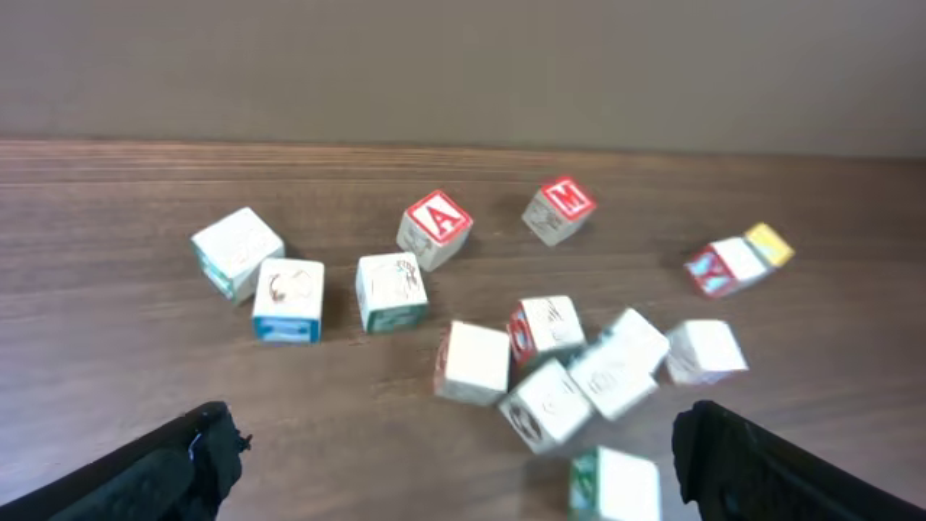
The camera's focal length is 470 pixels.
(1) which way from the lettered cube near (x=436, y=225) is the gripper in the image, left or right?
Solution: right
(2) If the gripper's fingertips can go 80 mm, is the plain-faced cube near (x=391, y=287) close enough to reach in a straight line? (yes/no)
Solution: no
